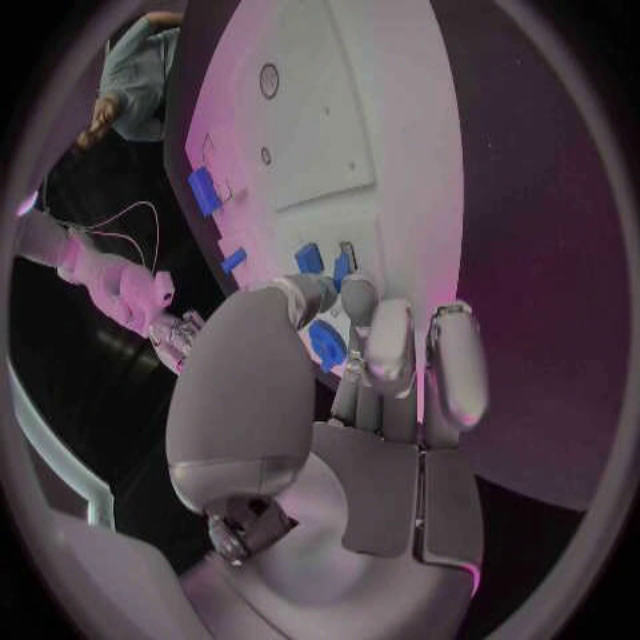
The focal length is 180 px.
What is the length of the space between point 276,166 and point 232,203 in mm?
123

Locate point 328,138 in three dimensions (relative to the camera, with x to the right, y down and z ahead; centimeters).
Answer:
(0.3, -8.8, 8.9)

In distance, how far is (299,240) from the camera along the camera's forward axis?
0.531 feet

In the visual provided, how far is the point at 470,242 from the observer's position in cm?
7.8

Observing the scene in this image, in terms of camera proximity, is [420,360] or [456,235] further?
[420,360]

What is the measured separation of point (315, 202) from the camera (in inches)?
5.20

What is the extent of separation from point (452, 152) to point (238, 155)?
19.3cm

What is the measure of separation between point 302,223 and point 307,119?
7.1cm

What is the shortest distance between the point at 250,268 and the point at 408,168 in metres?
0.25

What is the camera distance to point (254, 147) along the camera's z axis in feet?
0.42

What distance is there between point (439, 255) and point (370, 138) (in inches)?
2.70

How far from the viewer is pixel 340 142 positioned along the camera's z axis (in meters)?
0.09

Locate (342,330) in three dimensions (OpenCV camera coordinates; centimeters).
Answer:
(2.2, 1.0, 21.1)

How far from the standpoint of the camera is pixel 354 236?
0.12m

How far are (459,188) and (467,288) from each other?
0.05 meters

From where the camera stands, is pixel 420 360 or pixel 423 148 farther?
pixel 420 360

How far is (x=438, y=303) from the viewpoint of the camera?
4.35 inches

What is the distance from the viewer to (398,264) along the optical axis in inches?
4.61

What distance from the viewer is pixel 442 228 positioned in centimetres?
8.5

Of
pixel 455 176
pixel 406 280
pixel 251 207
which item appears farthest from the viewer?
pixel 251 207

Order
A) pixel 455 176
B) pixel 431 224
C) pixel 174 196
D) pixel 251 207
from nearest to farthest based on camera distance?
pixel 455 176, pixel 431 224, pixel 251 207, pixel 174 196

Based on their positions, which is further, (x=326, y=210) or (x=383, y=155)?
(x=326, y=210)

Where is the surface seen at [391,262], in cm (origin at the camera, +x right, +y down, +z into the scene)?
(4.8, -3.2, 11.9)
